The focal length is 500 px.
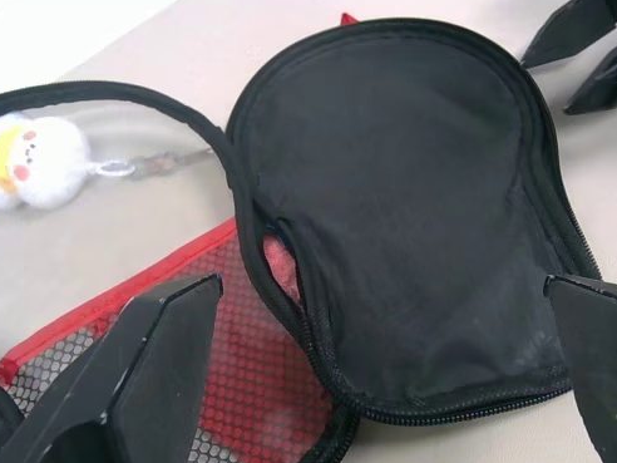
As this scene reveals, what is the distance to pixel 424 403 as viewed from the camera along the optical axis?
0.17 metres

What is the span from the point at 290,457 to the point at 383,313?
2.50 inches

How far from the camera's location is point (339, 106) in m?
0.28

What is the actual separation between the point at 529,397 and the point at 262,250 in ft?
0.40

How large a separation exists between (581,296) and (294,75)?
0.24m

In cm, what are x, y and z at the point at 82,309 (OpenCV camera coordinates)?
(-9.9, 3.4, 22.2)

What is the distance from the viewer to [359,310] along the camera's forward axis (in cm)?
19.4

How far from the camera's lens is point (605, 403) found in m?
0.08

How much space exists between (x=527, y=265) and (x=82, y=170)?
255 millimetres

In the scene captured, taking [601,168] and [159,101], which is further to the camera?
[159,101]

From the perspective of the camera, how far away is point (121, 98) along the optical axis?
30.2 cm

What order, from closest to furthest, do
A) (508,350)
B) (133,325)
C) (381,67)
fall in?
(133,325) → (508,350) → (381,67)

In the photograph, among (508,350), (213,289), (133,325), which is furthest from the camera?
(508,350)

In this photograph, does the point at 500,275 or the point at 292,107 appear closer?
the point at 500,275

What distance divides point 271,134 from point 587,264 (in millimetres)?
171

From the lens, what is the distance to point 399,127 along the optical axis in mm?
260

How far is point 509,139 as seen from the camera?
0.23 meters

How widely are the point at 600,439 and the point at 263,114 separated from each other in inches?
9.53

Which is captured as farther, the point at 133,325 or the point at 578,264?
the point at 578,264

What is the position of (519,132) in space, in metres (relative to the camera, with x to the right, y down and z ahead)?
(0.103, -0.048, 0.235)

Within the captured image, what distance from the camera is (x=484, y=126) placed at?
24.5 cm

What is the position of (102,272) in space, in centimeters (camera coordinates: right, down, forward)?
(-10.3, 2.1, 25.4)

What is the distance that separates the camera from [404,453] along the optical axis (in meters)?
0.17
